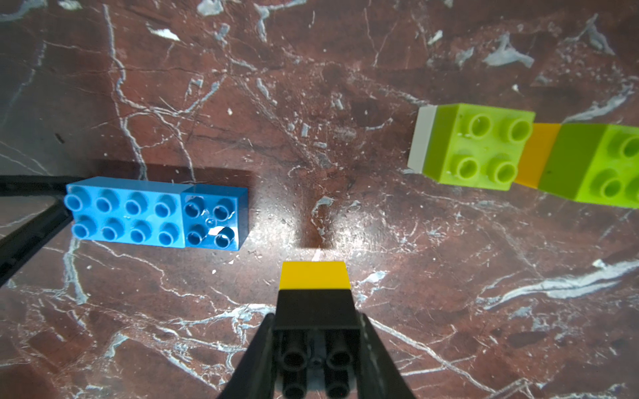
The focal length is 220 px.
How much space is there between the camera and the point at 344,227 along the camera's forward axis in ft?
0.487

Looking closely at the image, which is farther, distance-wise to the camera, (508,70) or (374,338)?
(508,70)

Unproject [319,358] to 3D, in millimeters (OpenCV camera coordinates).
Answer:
(2, 58, 85)

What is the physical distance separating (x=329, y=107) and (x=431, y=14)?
0.217 ft

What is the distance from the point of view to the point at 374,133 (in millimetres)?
131

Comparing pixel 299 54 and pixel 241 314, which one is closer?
pixel 299 54

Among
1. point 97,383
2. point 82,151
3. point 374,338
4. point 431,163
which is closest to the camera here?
point 374,338

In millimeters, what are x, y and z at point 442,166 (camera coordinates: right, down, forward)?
(57, -12, 99)

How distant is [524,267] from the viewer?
0.506 ft

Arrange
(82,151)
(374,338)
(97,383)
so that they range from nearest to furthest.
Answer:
1. (374,338)
2. (82,151)
3. (97,383)

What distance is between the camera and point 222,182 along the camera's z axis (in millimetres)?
142

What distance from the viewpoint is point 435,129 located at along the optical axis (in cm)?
10.8

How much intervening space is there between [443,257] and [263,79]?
0.156 meters

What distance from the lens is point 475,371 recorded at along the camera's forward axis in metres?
0.181

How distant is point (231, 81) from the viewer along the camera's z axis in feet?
0.411

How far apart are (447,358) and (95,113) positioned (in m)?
0.292

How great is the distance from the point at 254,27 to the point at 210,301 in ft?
0.559

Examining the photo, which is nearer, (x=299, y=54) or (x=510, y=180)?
(x=510, y=180)

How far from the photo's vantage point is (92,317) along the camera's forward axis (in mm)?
174

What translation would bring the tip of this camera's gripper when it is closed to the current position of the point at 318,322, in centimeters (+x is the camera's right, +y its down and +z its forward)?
(0.1, -0.6, -1.1)

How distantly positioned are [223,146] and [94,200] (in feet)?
0.243

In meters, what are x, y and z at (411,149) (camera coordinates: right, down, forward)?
(0.057, -0.025, 0.132)

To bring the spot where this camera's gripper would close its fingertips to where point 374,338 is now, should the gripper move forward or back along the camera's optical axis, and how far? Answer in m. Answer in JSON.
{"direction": "back", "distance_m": 0.018}

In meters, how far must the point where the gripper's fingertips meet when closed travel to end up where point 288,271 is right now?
0.026

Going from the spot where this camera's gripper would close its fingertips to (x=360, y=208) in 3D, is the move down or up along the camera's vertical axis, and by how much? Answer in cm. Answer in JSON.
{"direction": "up", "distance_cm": 4.3}

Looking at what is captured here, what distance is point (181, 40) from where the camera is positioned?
0.394ft

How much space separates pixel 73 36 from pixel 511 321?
0.328 meters
